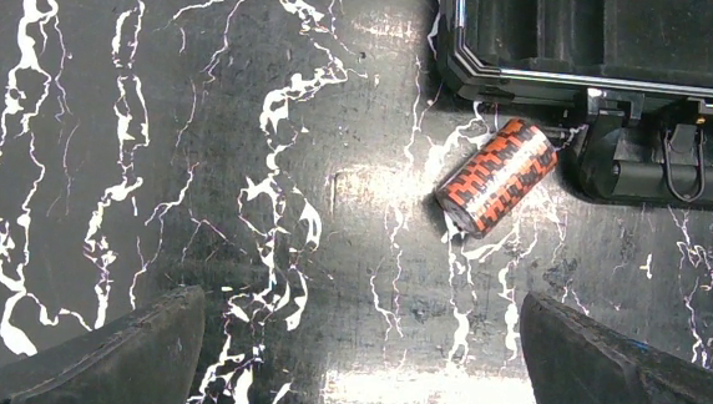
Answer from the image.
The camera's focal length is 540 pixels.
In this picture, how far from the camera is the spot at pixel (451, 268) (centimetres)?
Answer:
Roughly 34.0 cm.
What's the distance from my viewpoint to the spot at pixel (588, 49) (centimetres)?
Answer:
Around 34.3 cm.
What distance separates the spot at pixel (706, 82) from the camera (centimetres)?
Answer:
Looks like 32.0 cm.
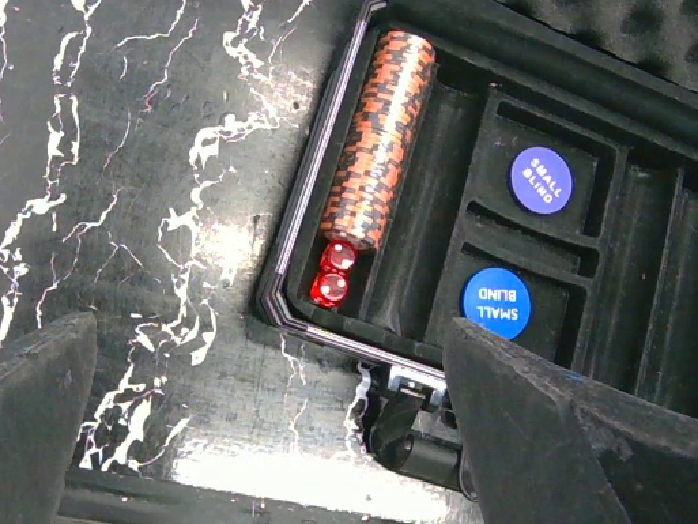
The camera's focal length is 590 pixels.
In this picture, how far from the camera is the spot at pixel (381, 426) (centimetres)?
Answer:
Roughly 37.1 cm.
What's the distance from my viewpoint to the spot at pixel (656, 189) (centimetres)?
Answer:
Around 44.7 cm.
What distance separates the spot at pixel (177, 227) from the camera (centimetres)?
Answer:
Looks like 35.4 cm.
